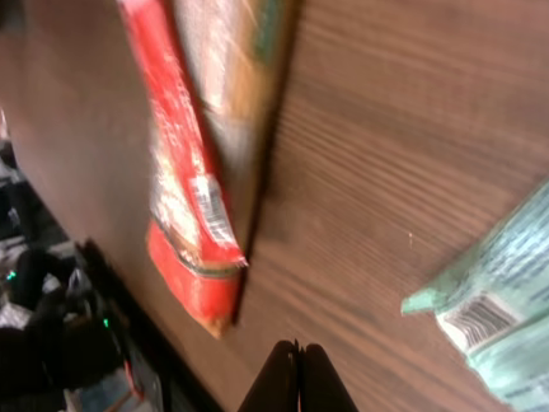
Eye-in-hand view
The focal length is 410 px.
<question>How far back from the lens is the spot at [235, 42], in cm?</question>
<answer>It's roughly 16.4 cm from the lens.</answer>
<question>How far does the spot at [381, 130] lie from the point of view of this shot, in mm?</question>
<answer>The depth is 152 mm.</answer>
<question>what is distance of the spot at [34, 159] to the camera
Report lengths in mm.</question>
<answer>It's 694 mm away.</answer>
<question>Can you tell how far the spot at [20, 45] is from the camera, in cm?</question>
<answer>Close to 55.2 cm.</answer>
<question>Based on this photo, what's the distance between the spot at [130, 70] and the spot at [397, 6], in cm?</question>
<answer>Around 23.2 cm, point to point.</answer>
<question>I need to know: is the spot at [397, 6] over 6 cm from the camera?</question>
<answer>Yes.</answer>
